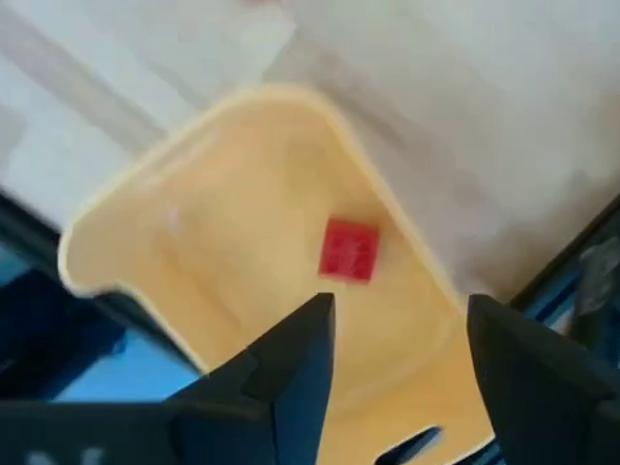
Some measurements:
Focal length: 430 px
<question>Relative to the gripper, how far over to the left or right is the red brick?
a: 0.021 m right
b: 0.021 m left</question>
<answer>b</answer>
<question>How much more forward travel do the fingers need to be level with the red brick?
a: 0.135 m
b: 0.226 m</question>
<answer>a</answer>
